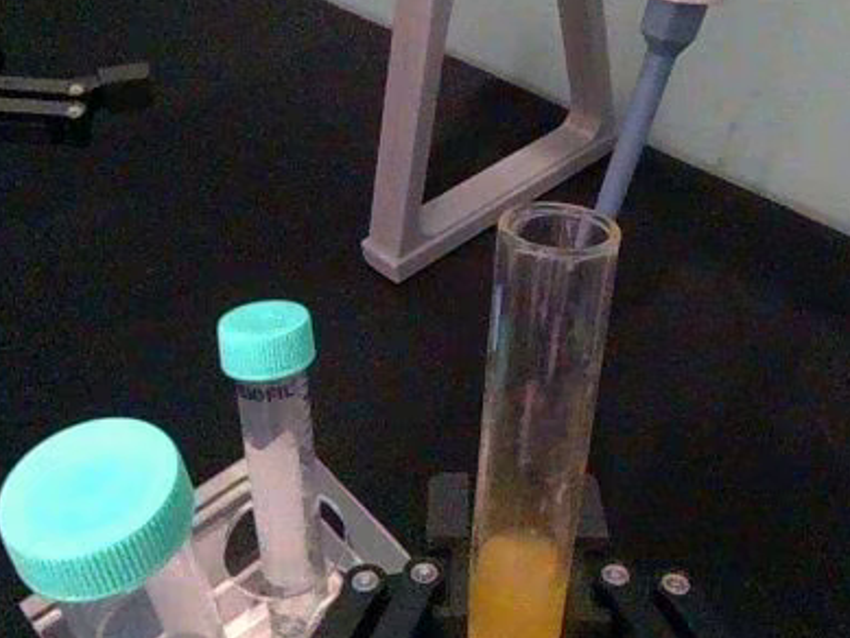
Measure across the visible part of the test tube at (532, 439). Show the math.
True span ≈ 1.6 cm
Edge pixels: (482, 434), (588, 446)
Apparent span = √((588 - 482)² + (446 - 434)²) = 107 px
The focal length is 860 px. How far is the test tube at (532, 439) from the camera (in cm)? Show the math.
Distance from the camera = focal length · true span / apparent span = 860 · 1.6 / 107 = 12.9 cm
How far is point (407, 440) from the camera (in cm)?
32.4
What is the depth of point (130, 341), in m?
0.37
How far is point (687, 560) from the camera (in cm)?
28.4
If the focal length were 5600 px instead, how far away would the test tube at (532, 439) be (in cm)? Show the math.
Distance from the camera = focal length · true span / apparent span = 5600 · 1.6 / 107 = 83.7 cm
